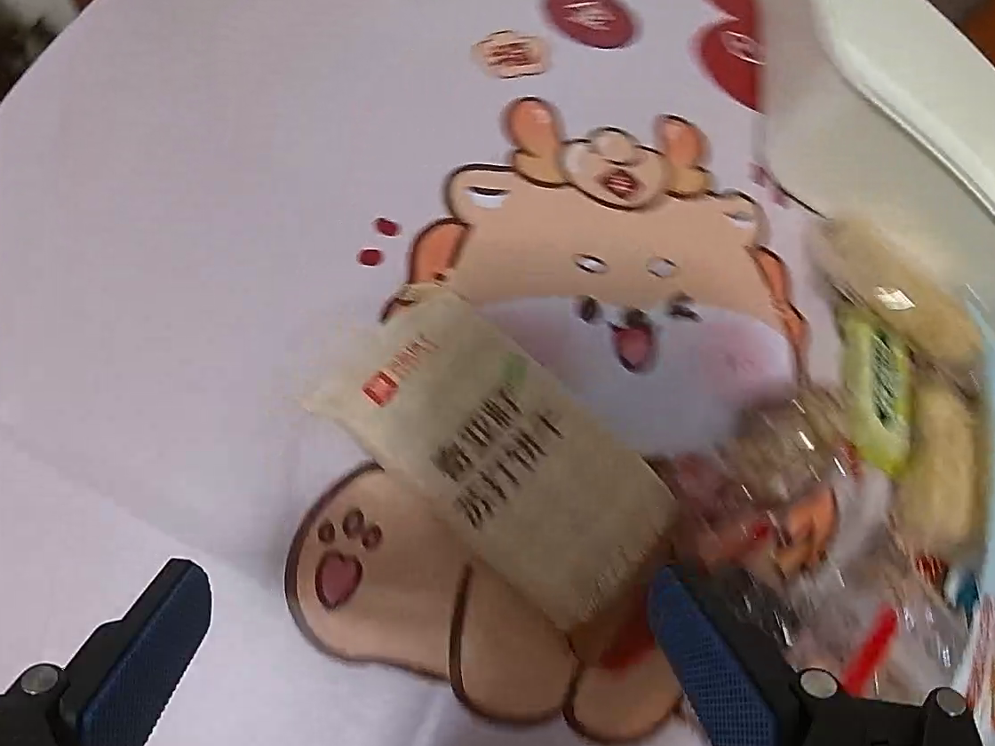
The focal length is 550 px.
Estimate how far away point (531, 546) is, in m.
0.197
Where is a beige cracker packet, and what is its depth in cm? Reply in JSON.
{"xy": [499, 459], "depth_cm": 20.4}
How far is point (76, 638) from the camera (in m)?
0.188
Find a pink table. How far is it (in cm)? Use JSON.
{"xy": [143, 238], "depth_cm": 22.7}
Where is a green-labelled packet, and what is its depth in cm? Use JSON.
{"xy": [877, 380], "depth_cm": 19.9}
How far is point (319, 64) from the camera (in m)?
0.251
